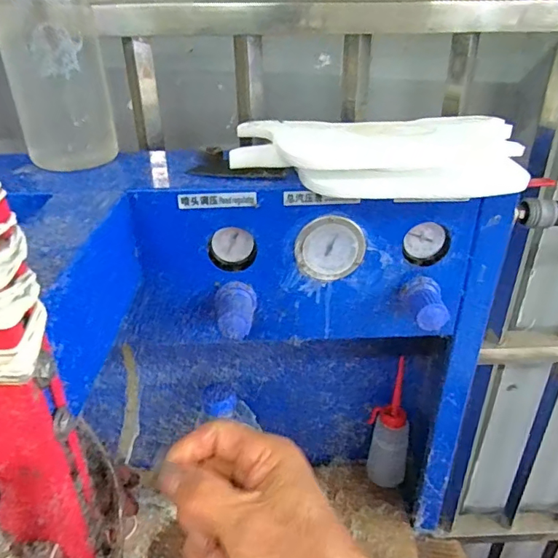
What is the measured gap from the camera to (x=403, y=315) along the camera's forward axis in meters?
0.428

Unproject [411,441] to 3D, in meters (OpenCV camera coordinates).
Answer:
(0.172, 0.211, 0.623)

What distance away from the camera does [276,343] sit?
1.885 feet

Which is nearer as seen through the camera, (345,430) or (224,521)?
(224,521)

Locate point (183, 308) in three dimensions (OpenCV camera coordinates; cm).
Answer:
(-8.5, 2.6, 42.3)

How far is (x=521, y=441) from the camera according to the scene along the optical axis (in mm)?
741

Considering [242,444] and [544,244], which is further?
[544,244]

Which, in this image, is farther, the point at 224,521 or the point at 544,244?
the point at 544,244

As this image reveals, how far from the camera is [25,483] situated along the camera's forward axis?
23.9cm

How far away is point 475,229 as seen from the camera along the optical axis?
0.400 metres

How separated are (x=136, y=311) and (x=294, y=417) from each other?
0.987ft

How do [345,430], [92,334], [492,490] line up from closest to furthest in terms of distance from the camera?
[92,334]
[345,430]
[492,490]

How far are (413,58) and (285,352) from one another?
1.284 ft

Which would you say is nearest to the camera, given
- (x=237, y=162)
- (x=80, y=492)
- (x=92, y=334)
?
(x=80, y=492)

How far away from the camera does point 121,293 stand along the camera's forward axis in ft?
1.147

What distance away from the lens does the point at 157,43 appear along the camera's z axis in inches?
21.55

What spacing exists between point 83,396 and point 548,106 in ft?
1.627

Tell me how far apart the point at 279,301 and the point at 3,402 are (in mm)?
245

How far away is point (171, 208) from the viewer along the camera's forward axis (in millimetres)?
377

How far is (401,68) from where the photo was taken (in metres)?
0.591

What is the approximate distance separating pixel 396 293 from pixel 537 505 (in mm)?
649

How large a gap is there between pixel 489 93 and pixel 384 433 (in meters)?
0.451

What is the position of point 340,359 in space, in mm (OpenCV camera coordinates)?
(77, 100, 597)
